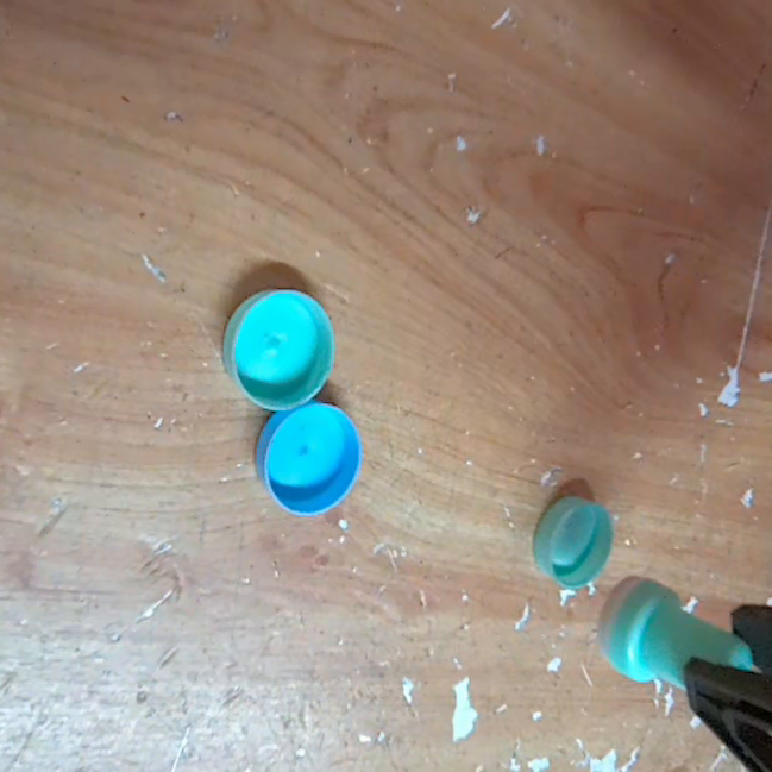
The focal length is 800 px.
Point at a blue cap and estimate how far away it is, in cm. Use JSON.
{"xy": [313, 451], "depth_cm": 20.3}
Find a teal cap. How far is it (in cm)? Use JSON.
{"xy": [281, 327], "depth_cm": 19.1}
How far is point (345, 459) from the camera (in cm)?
20.5
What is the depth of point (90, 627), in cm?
18.7
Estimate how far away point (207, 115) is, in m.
0.176
